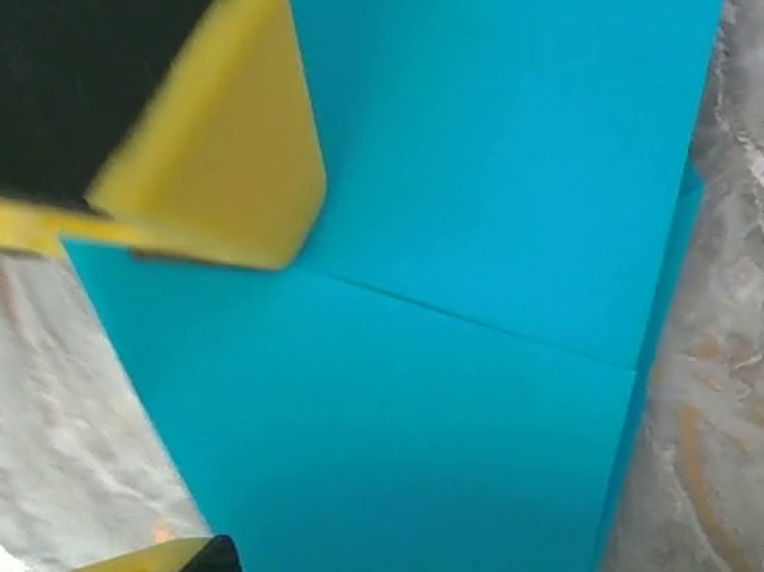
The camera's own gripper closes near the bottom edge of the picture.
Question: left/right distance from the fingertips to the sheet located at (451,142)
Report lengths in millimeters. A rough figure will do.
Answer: 8 mm left

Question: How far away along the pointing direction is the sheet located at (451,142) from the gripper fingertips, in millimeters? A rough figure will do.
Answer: around 58 mm

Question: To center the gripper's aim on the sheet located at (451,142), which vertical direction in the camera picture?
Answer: up

